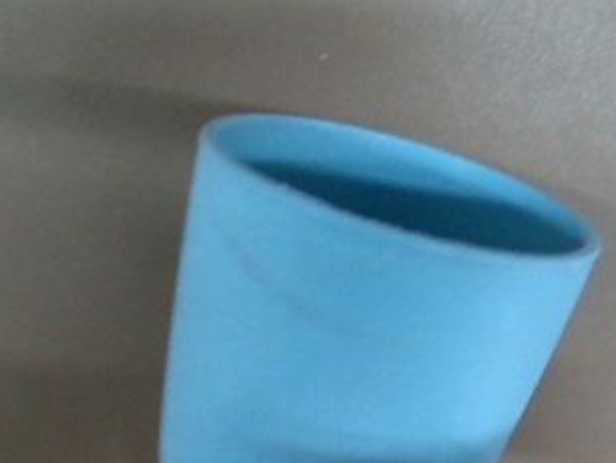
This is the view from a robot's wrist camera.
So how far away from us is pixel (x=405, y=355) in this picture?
Roughly 12.0 cm from the viewpoint.

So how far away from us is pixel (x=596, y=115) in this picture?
Roughly 17.9 cm from the viewpoint.

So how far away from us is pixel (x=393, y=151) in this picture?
Roughly 16.3 cm from the viewpoint.

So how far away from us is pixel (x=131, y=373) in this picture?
Roughly 20.0 cm from the viewpoint.

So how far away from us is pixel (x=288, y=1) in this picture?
Roughly 17.7 cm from the viewpoint.

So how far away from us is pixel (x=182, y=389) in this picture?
Roughly 14.3 cm from the viewpoint.

